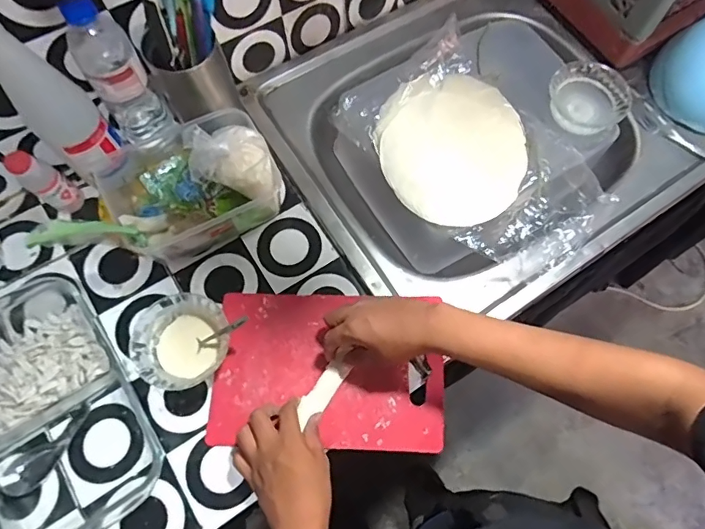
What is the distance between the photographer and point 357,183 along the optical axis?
0.755m

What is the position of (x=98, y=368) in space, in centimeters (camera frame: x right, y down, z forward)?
(-30.1, 12.4, 58.9)

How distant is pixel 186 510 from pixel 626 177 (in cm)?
73.0

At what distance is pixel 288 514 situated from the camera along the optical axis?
463 millimetres

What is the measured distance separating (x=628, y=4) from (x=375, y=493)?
1215mm

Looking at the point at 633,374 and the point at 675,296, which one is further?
the point at 675,296

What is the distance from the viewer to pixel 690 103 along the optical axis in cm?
74.6

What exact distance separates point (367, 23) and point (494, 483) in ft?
3.936

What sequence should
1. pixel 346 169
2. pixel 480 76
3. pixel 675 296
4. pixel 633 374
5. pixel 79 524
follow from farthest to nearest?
pixel 675 296 → pixel 346 169 → pixel 480 76 → pixel 79 524 → pixel 633 374

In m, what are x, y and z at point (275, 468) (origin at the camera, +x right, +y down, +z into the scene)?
(-0.077, 0.207, 0.485)

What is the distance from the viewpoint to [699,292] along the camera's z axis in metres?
1.466

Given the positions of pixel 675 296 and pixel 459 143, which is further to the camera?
pixel 675 296

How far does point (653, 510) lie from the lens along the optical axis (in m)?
1.220

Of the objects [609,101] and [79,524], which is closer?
[79,524]

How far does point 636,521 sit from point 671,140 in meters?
1.075

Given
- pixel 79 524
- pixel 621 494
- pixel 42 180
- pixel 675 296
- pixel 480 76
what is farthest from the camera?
pixel 675 296

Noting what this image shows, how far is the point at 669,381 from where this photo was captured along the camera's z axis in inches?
14.36

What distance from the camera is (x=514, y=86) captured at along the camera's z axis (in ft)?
2.274

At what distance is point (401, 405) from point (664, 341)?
1.268 meters

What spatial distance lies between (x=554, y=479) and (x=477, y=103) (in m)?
1.142

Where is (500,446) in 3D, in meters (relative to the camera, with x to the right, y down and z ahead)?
(0.426, 0.518, 1.323)

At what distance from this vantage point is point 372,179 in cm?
68.5

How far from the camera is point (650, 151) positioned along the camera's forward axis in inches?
27.31
